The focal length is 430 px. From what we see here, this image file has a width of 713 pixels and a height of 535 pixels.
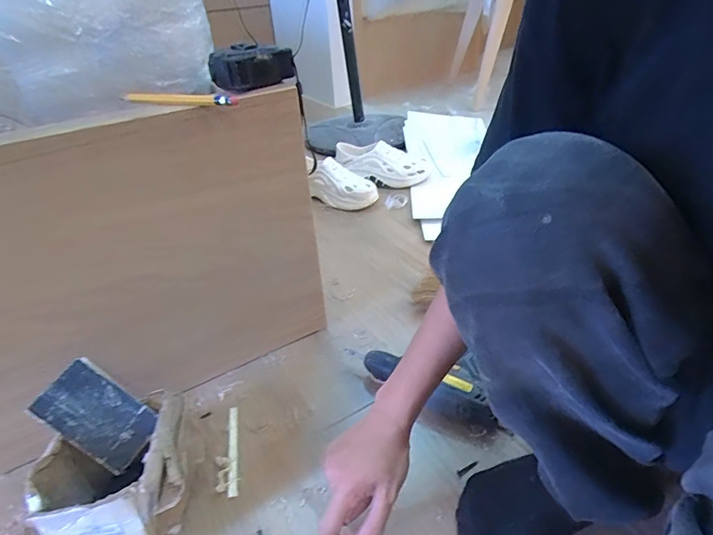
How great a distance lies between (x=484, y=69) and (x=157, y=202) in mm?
1455

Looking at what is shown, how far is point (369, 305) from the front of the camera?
761mm

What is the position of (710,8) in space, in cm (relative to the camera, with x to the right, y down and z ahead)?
(16.1, -11.7, 19.6)

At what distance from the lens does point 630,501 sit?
0.39 meters

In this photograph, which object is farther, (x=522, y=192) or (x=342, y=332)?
(x=342, y=332)

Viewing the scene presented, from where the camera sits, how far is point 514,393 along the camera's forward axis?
26.6cm

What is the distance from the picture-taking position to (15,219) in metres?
0.42

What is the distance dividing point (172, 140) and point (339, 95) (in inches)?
57.50

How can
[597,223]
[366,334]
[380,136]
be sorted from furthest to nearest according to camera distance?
[380,136], [366,334], [597,223]

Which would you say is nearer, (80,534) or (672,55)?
(672,55)

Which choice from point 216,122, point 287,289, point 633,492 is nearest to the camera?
point 633,492

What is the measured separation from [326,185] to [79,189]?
2.162 feet

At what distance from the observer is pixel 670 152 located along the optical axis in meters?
0.21

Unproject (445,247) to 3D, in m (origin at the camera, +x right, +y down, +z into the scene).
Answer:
(0.048, -0.011, 0.230)

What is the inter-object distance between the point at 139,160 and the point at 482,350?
1.288ft

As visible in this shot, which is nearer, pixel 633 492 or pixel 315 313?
pixel 633 492

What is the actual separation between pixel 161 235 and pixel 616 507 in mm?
531

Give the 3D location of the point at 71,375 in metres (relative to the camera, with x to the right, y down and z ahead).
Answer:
(-0.303, 0.115, 0.459)

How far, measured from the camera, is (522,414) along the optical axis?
281 millimetres

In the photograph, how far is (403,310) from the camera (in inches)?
29.12

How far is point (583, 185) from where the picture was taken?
182 millimetres

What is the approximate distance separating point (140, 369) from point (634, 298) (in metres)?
0.56

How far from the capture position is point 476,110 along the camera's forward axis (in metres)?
1.57
